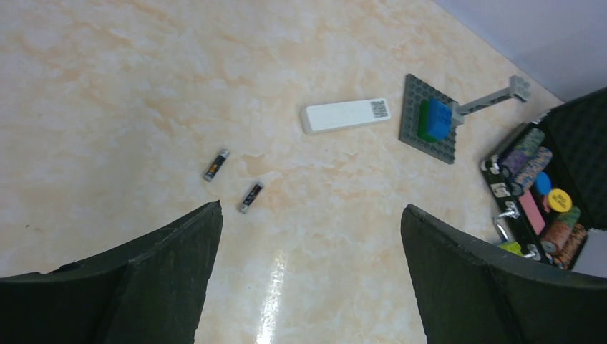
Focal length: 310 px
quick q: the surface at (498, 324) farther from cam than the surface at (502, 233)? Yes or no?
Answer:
no
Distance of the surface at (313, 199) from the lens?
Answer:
41.8 centimetres
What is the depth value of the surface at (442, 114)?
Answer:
50.3 centimetres
